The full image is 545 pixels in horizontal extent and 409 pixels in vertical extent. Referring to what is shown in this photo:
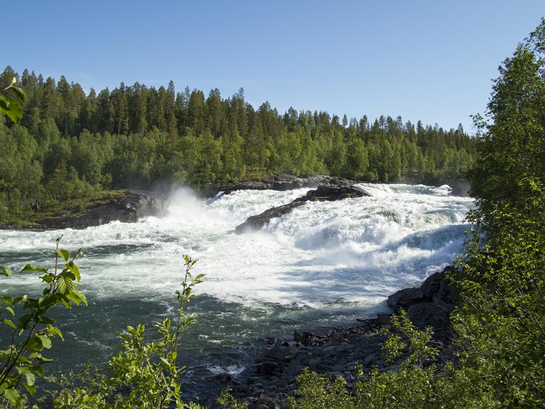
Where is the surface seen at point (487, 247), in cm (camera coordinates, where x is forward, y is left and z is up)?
(562, -299, -60)

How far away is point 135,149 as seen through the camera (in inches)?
2512

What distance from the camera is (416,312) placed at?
15.4 meters

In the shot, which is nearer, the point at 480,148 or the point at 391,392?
the point at 391,392

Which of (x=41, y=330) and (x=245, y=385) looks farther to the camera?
(x=245, y=385)

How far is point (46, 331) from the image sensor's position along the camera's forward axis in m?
2.53

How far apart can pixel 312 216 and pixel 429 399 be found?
29.3 m

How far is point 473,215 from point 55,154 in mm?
62203

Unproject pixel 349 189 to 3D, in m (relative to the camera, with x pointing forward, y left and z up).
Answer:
(41.54, -7.94, 1.55)

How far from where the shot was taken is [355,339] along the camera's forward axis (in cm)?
1343

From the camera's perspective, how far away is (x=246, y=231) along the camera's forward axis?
34.8 m

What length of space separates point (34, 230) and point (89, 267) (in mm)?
15846

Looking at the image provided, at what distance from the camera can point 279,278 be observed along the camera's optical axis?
21856mm

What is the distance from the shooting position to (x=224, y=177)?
5899 centimetres

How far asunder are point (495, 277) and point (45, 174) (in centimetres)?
6625

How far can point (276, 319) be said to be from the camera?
15975 millimetres

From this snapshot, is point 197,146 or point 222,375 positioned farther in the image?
point 197,146

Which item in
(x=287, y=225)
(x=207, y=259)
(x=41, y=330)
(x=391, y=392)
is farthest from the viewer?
(x=287, y=225)

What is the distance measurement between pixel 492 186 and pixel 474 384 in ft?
38.3

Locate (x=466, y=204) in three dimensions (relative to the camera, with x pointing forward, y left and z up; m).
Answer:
(34.41, -16.57, -0.03)

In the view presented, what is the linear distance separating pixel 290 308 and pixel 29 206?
3441cm

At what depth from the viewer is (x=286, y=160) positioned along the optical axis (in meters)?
70.3

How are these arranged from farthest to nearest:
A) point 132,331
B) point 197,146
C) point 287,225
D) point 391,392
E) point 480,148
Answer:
point 197,146 > point 287,225 > point 480,148 > point 391,392 > point 132,331
